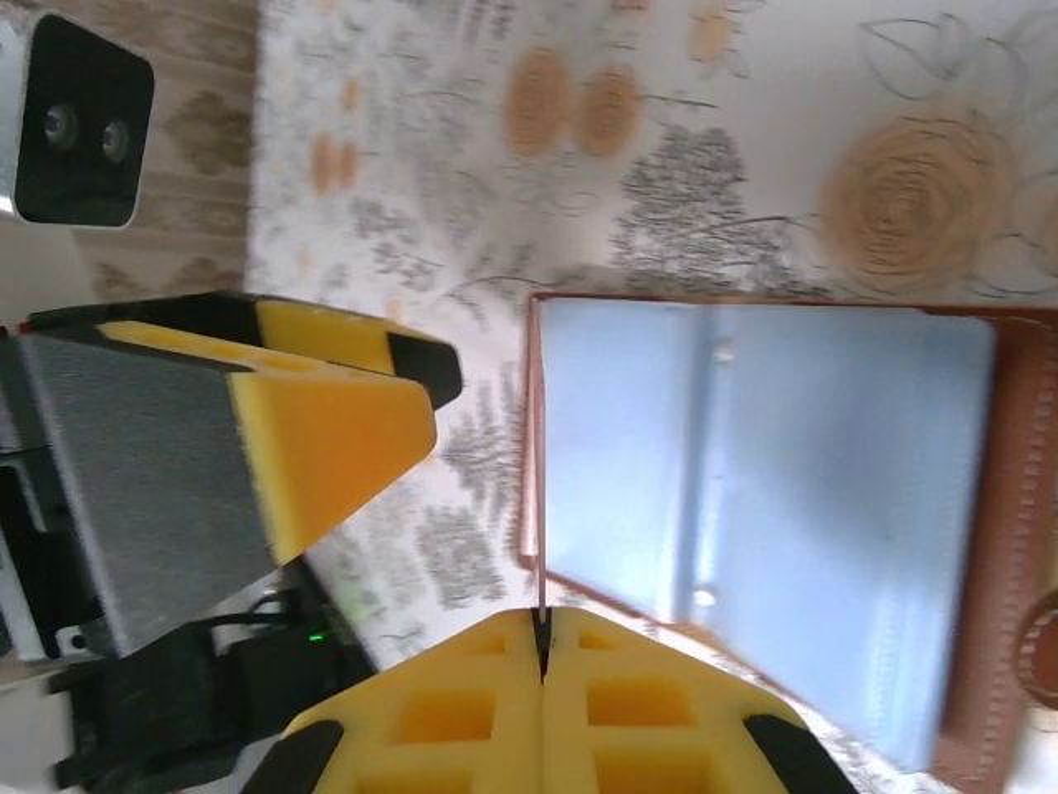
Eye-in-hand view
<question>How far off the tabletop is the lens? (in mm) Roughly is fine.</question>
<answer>160 millimetres.</answer>
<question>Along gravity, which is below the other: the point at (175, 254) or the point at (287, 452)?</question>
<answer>The point at (175, 254).</answer>
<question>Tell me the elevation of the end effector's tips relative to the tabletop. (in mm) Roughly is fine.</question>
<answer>103 millimetres.</answer>
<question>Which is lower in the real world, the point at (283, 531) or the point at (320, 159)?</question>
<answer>The point at (320, 159).</answer>
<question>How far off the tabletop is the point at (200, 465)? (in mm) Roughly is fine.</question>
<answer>137 millimetres.</answer>
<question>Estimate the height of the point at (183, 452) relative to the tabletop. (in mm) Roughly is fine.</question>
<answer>139 millimetres.</answer>
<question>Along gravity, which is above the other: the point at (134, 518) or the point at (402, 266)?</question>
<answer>The point at (134, 518).</answer>
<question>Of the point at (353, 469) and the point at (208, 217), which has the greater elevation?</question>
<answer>The point at (353, 469).</answer>
